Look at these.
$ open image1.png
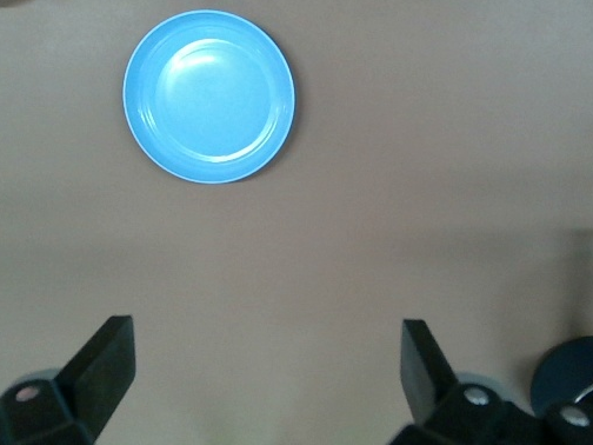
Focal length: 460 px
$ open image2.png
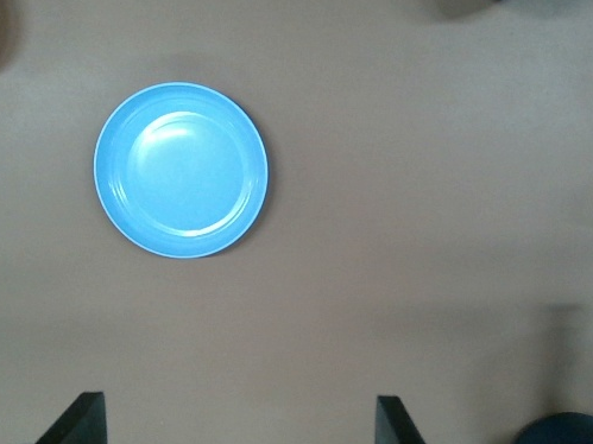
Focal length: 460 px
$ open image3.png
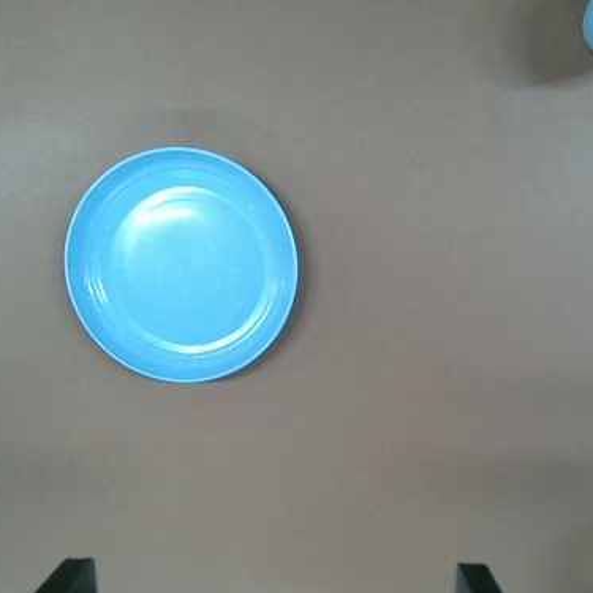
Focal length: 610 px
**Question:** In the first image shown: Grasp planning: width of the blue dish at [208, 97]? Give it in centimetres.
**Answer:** approx. 20.3cm

